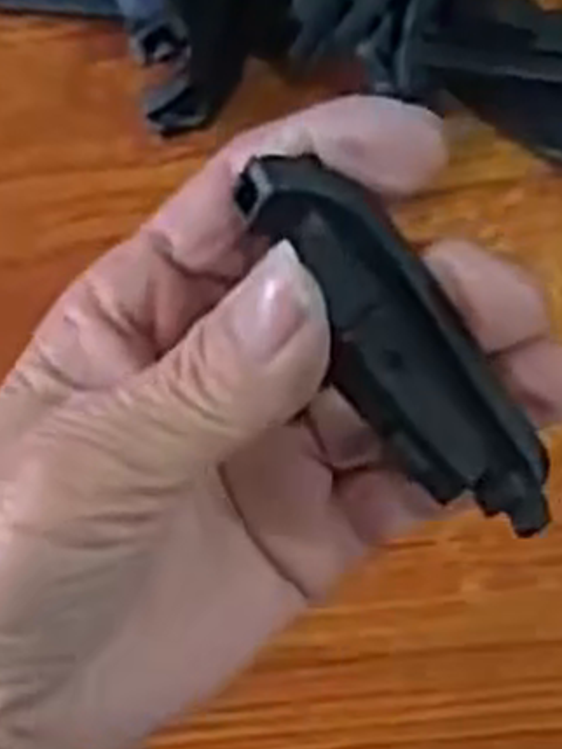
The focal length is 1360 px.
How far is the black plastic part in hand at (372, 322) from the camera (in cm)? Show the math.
Edge pixels: (266, 156), (522, 536)
Physical size ≈ 7.6 cm
Size in pixels = √((522 − 266)² + (536 − 156)²) = 458 px
Depth = focal length × physical size / size in pixels = 1360 × 7.6 / 458 = 22.6 cm
